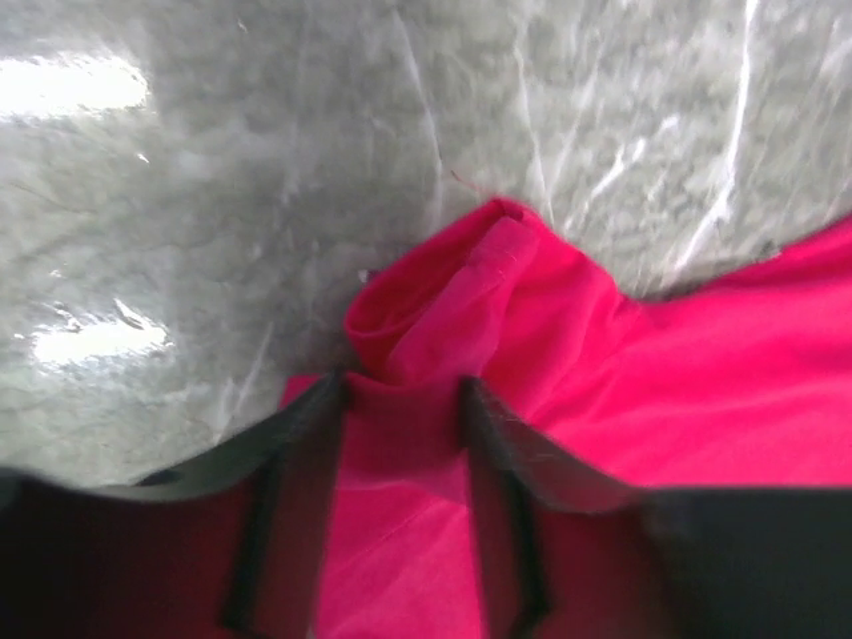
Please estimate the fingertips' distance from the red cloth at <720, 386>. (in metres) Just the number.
0.165
